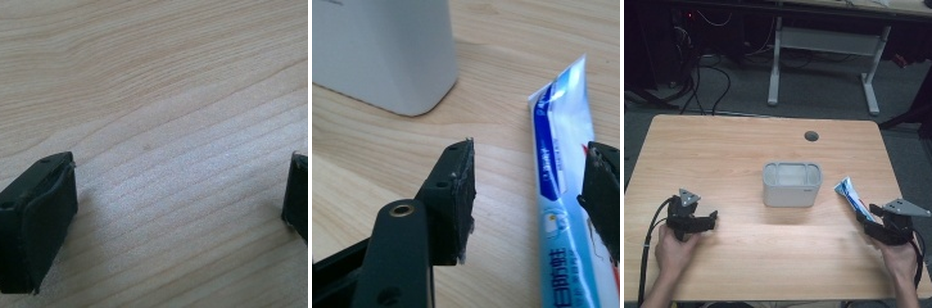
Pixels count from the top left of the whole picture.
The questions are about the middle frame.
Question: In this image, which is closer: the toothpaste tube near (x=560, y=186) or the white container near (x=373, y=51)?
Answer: The toothpaste tube.

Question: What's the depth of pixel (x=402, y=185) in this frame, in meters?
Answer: About 0.197 meters.

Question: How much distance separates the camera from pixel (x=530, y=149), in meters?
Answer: About 0.201 meters.

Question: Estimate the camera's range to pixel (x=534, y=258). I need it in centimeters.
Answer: About 15.6 centimeters.

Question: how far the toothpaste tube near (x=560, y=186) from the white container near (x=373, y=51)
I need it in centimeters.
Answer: About 14.2 centimeters.

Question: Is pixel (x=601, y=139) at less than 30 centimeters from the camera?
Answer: Yes.

